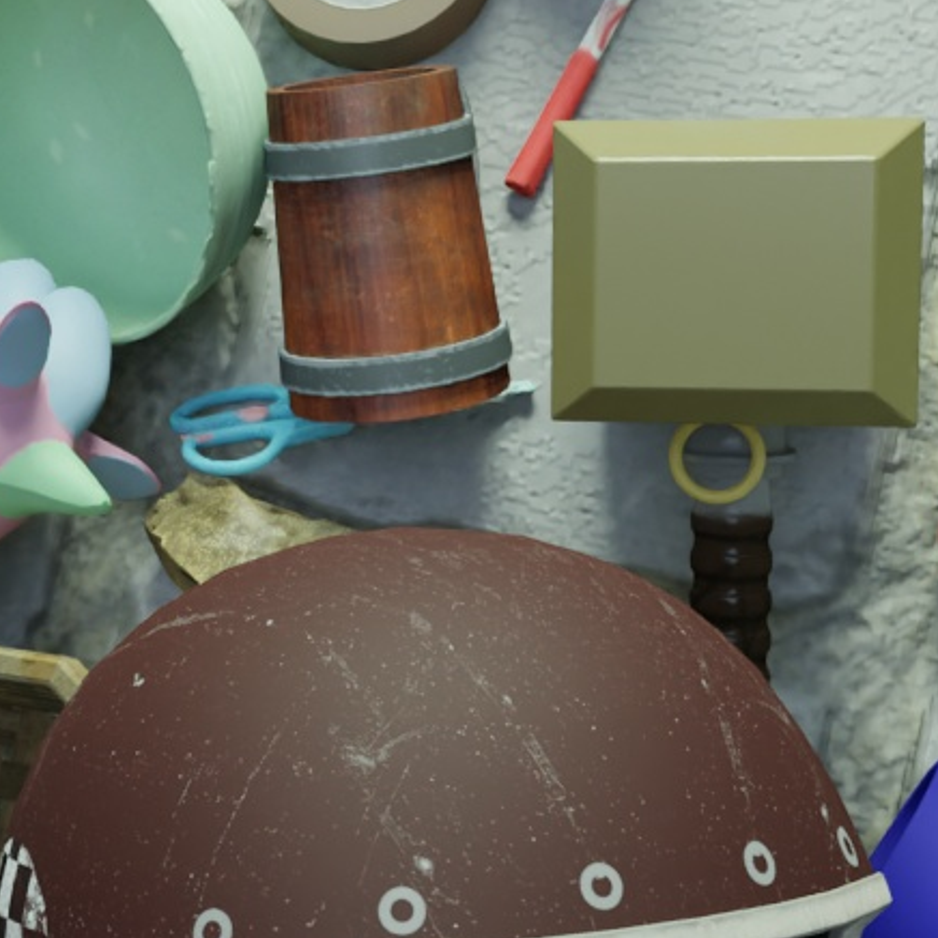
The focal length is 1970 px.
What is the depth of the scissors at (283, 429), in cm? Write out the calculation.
Opposite edges: (188, 467), (530, 381)
True size across the line of sight ~ 13.0 cm
Size in the image = sqrt((530 - 188)**2 + (467 - 381)**2) = 353 px
Distance from the camera = focal length * true size / size in the image = 1970 * 13.0 / 353 = 72.5 cm
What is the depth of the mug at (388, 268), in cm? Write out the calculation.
Opposite edges: (365, 72), (401, 421)
True size across the line of sight ~ 12.4 cm
Size in the image = sqrt((401 - 365)**2 + (421 - 72)**2) = 351 px
Distance from the camera = focal length * true size / size in the image = 1970 * 12.4 / 351 = 69.6 cm
